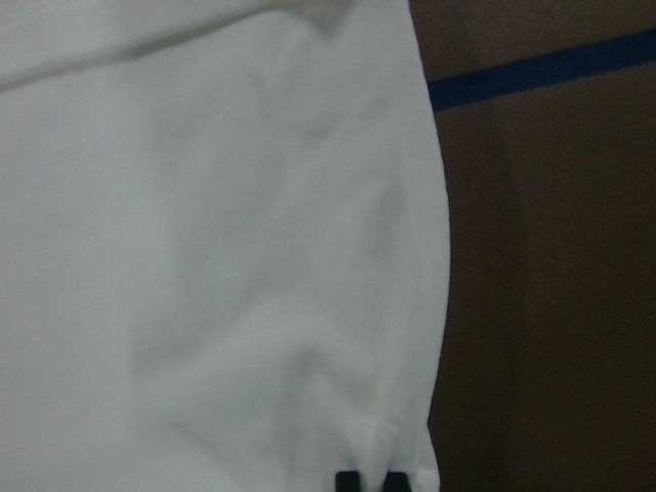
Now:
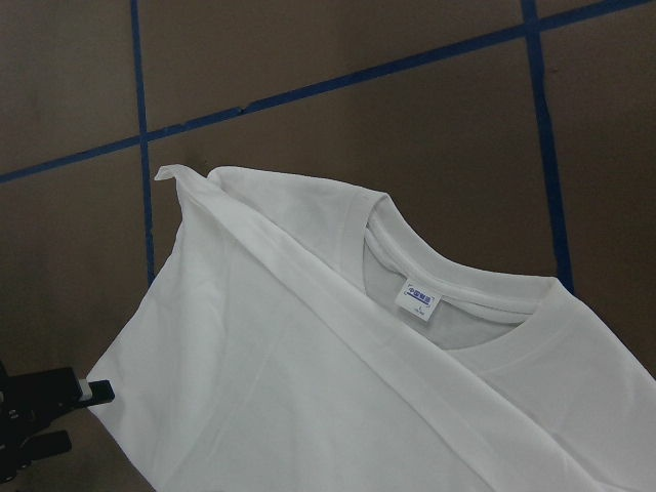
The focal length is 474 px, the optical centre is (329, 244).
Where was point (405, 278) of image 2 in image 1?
out of view
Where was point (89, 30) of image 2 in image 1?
out of view
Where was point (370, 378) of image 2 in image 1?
out of view
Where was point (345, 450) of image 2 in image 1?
out of view
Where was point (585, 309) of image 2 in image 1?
out of view
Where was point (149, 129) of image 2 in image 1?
out of view
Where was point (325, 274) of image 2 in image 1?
out of view
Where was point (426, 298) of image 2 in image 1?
out of view
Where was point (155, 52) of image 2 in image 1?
out of view
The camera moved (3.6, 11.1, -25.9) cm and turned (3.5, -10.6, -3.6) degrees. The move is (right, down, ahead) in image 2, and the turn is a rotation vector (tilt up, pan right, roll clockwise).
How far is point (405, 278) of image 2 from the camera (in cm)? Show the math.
Same point in image 1: out of view, so can't triangulate
Depth by eye ≈ 38.8 cm
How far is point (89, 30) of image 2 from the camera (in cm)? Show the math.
Same point in image 1: out of view, so can't triangulate
Depth by eye ≈ 55.1 cm
